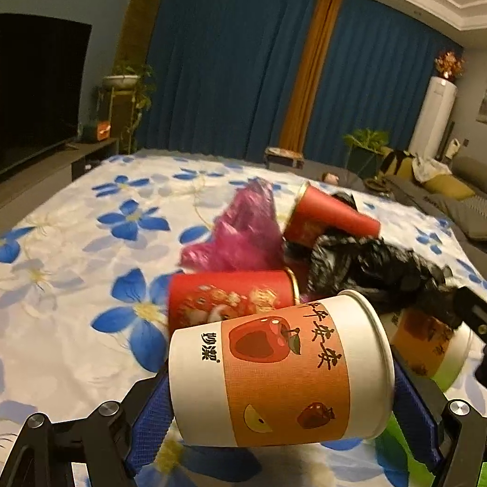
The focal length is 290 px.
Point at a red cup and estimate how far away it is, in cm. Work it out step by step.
Position in the image: (232, 299)
Endpoints: (167, 307), (291, 275)
Size in pixels = √((291 - 167)² + (307 - 275)²) = 128 px
Actual size ≈ 8.3 cm
Depth = focal length · actual size / size in pixels = 290 · 8.3 / 128 = 18.8 cm
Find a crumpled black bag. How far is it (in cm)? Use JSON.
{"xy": [372, 266], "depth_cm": 20.8}
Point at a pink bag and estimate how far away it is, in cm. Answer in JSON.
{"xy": [242, 233], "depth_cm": 24.3}
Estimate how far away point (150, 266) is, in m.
0.260
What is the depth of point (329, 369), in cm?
9.4
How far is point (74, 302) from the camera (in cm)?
19.7
